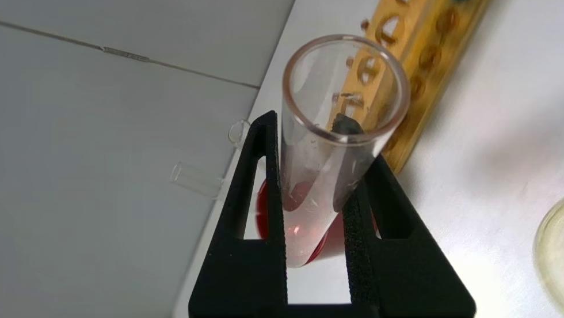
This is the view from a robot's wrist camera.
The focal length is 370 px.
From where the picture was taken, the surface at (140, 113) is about 40 cm away.
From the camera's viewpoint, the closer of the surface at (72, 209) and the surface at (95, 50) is the surface at (95, 50).
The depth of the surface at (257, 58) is 45 cm.
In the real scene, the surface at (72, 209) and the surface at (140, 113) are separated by 13 cm, point to point.
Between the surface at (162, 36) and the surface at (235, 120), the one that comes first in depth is the surface at (162, 36).
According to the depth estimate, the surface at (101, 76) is 35 cm from the camera.
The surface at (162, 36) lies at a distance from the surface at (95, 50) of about 6 cm.
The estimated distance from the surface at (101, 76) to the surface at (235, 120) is 17 cm.
